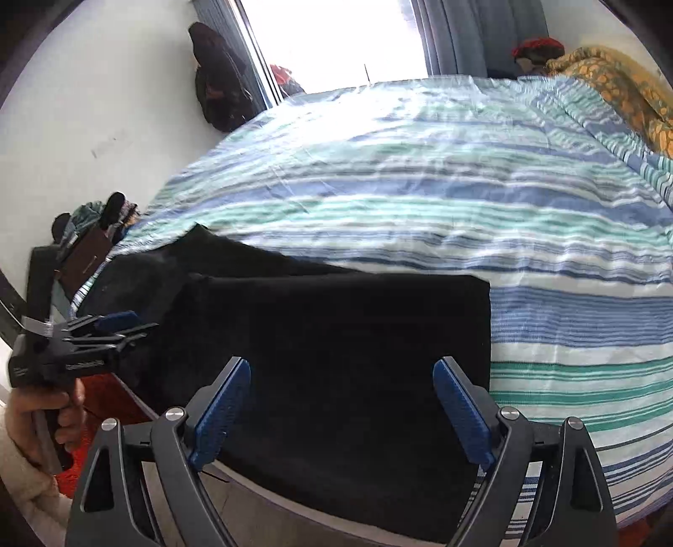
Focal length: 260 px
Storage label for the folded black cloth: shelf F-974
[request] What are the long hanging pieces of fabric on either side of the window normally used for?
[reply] Covering the window and blocking light
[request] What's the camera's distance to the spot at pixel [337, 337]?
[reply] approximately 17.4 centimetres
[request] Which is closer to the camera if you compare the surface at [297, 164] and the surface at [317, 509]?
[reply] the surface at [317, 509]
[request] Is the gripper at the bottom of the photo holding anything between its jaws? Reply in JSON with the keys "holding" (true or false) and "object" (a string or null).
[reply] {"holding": false, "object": null}
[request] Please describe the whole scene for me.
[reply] This is a bedroom with a large bed covered by a striped sheet in white, blue and green, and a bright window with curtains behind it. A piece of black cloth lies spread at the near edge of the bed, and a patterned yellow-orange fabric is bunched up at the far right. A gripper with blue pads is in the foreground, and a person's hand holds a similar device at the left.
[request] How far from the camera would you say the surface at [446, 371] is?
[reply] approximately 9.5 centimetres
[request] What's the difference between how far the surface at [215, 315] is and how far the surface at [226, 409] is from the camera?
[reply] approximately 14.2 centimetres
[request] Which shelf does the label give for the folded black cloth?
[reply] Shelf F-974
